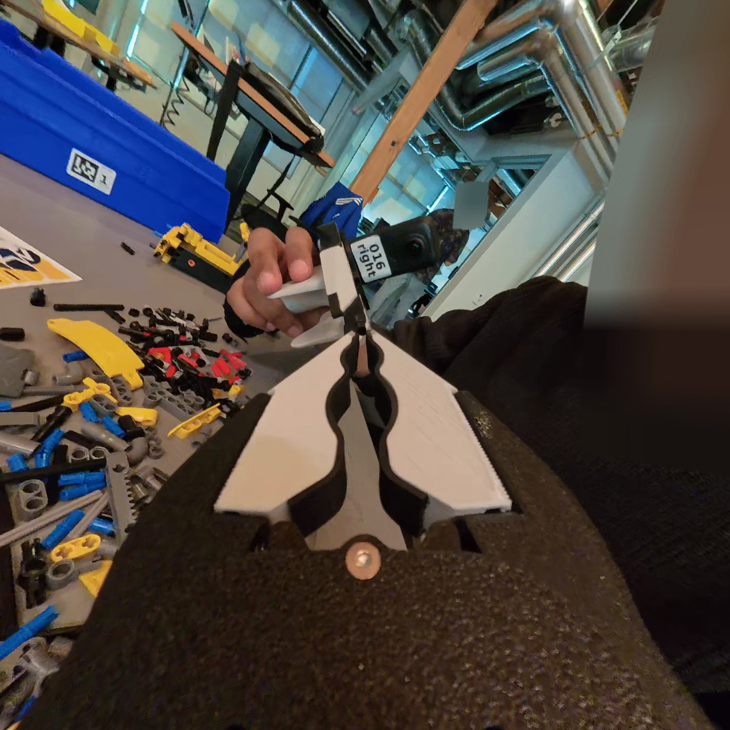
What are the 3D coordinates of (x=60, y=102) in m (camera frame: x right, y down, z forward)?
(-0.318, -0.274, 0.320)

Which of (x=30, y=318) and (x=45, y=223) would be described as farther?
(x=45, y=223)

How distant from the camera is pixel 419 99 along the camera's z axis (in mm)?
2414

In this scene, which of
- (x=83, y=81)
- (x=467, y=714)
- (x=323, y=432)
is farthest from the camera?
(x=83, y=81)

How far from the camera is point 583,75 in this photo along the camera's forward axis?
196.4 centimetres

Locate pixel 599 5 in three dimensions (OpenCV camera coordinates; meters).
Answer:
(1.599, -2.454, 2.093)

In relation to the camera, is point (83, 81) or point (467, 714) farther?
point (83, 81)

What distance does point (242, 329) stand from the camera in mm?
297

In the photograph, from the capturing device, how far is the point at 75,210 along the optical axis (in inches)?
13.33

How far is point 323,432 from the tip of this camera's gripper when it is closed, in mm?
79

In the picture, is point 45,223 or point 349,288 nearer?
point 349,288

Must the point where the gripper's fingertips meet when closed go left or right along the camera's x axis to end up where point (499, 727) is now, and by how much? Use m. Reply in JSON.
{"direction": "right", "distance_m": 0.016}

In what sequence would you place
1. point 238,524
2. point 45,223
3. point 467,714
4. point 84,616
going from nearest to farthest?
point 467,714
point 238,524
point 84,616
point 45,223

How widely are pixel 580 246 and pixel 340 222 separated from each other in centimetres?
221.1

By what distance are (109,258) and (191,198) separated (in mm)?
156

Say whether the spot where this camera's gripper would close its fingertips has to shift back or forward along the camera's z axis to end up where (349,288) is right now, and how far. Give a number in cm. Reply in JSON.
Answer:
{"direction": "forward", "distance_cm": 2.0}

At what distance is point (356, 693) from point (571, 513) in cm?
5.1

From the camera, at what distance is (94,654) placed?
0.146ft

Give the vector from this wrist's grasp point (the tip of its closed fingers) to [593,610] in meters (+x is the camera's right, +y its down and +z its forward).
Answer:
(0.037, 0.054, -0.103)

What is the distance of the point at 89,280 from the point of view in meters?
0.26

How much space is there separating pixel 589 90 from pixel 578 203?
99.7 centimetres

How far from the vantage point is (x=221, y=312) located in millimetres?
363

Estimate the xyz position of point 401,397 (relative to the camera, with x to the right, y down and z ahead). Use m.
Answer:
(0.011, 0.010, 0.094)

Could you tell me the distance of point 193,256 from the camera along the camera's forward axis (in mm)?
370

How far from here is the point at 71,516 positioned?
0.433 ft

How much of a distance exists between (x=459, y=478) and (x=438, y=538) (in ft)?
0.05

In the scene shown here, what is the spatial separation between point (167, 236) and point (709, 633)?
0.56 m
